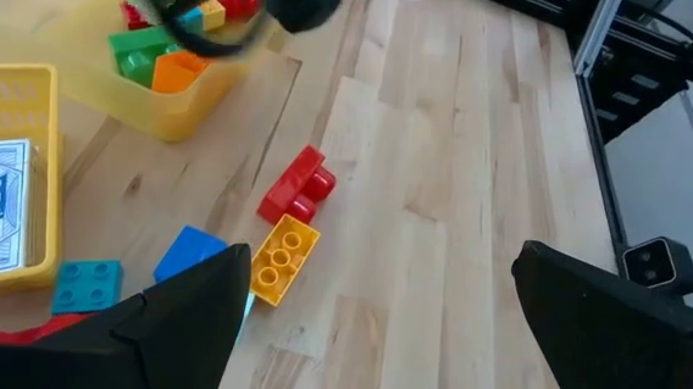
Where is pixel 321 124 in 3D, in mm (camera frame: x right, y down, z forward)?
(-24, -67, 382)

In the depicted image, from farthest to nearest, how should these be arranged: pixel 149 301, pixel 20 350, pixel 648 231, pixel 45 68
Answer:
pixel 648 231 → pixel 45 68 → pixel 149 301 → pixel 20 350

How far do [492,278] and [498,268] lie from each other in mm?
13

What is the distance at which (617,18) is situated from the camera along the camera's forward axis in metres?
0.63

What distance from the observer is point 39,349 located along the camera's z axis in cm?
4.3

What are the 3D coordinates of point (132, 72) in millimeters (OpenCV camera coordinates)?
(-179, -102, 327)

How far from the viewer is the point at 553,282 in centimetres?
8.8

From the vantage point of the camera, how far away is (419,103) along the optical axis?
437 millimetres

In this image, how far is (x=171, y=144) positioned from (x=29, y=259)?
0.14m

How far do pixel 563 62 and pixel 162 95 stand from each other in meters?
0.55

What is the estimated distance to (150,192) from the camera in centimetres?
30.1

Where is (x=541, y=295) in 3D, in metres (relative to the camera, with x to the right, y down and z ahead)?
(0.046, 0.024, 0.092)

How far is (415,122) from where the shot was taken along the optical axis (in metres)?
0.42

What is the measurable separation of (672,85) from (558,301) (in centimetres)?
79.6

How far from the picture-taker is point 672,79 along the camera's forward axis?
0.66 m

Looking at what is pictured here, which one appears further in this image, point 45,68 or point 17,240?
point 45,68

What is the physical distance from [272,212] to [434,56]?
312mm

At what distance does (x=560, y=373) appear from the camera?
0.09 metres

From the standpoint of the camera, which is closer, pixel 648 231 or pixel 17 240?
pixel 17 240

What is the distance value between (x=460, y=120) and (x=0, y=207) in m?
0.40

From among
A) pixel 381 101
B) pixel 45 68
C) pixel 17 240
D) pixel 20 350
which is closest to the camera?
pixel 20 350

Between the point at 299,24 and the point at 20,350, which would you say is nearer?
the point at 20,350

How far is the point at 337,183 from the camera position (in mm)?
352
